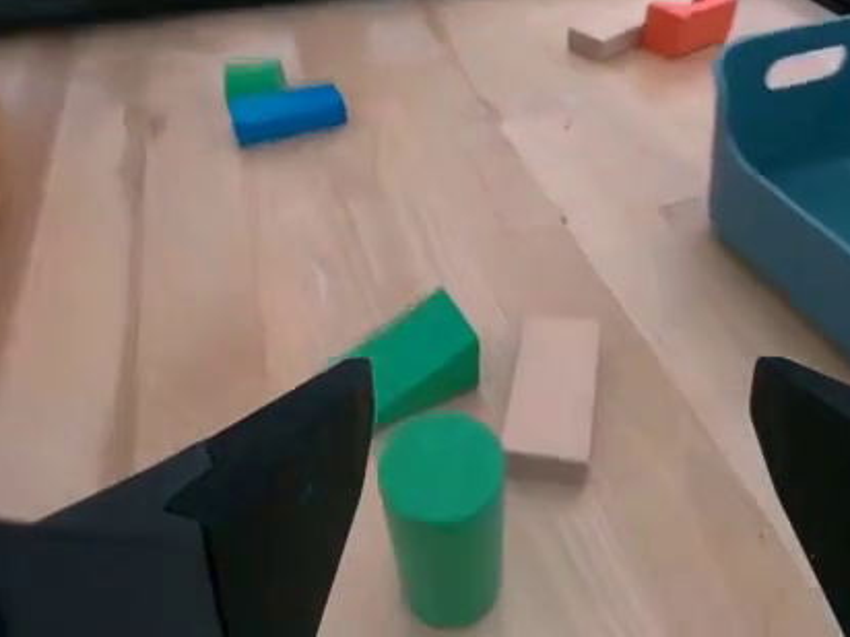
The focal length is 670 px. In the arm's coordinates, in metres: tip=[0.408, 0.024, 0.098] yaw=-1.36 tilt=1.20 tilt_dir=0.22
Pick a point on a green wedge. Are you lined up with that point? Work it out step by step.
Green wedge: pixel (407, 357)
Going straight down, the gripper lands at: (545, 628)
Error right in the image ~ -0.044 m
Error up in the image ~ 0.081 m
Image right, in the arm's axes = (cos(yaw), sin(yaw)) = (cos(-1.36), sin(-1.36)) = (0.209, -0.978)
Image up, in the arm's axes = (-sin(yaw), cos(yaw)) = (0.978, 0.209)
Move = error right * image right + error up * image up = -0.044 * (0.209, -0.978) + 0.081 * (0.978, 0.209) = (0.070, 0.060) m
New position = tip + move = (0.408, 0.024) + (0.070, 0.060) = (0.478, 0.084) m
Length of the move = sqrt(0.070**2 + 0.060**2) = 0.092 m
Lined up (within 0.02 m)? 0.092 >= 0.02, so no
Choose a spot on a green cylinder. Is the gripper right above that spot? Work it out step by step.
Green cylinder: pixel (442, 489)
Going straight down, the gripper lands at: (545, 628)
Error right in the image ~ -0.024 m
Error up in the image ~ 0.008 m
Image right, in the arm's axes = (cos(yaw), sin(yaw)) = (cos(-1.36), sin(-1.36)) = (0.209, -0.978)
Image up, in the arm's axes = (-sin(yaw), cos(yaw)) = (0.978, 0.209)
Move = error right * image right + error up * image up = -0.024 * (0.209, -0.978) + 0.008 * (0.978, 0.209) = (0.003, 0.025) m
New position = tip + move = (0.408, 0.024) + (0.003, 0.025) = (0.411, 0.049) m
Length of the move = sqrt(0.003**2 + 0.025**2) = 0.025 m
Lined up (within 0.02 m)? 0.025 >= 0.02, so no
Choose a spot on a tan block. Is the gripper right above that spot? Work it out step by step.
Tan block: pixel (551, 392)
Going straight down, the gripper lands at: (545, 628)
Error right in the image ~ 0.006 m
Error up in the image ~ 0.069 m
Image right, in the arm's axes = (cos(yaw), sin(yaw)) = (cos(-1.36), sin(-1.36)) = (0.209, -0.978)
Image up, in the arm's axes = (-sin(yaw), cos(yaw)) = (0.978, 0.209)
Move = error right * image right + error up * image up = 0.006 * (0.209, -0.978) + 0.069 * (0.978, 0.209) = (0.069, 0.009) m
New position = tip + move = (0.408, 0.024) + (0.069, 0.009) = (0.477, 0.033) m
Length of the move = sqrt(0.069**2 + 0.009**2) = 0.070 m
Lined up (within 0.02 m)? 0.070 >= 0.02, so no
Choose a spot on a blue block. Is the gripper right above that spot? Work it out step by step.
Blue block: pixel (279, 106)
Going straight down, the gripper lands at: (545, 628)
Error right in the image ~ -0.129 m
Error up in the image ~ 0.252 m
Image right, in the arm's axes = (cos(yaw), sin(yaw)) = (cos(-1.36), sin(-1.36)) = (0.209, -0.978)
Image up, in the arm's axes = (-sin(yaw), cos(yaw)) = (0.978, 0.209)
Move = error right * image right + error up * image up = -0.129 * (0.209, -0.978) + 0.252 * (0.978, 0.209) = (0.219, 0.179) m
New position = tip + move = (0.408, 0.024) + (0.219, 0.179) = (0.627, 0.203) m
Length of the move = sqrt(0.219**2 + 0.179**2) = 0.283 m
Lined up (within 0.02 m)? 0.283 >= 0.02, so no
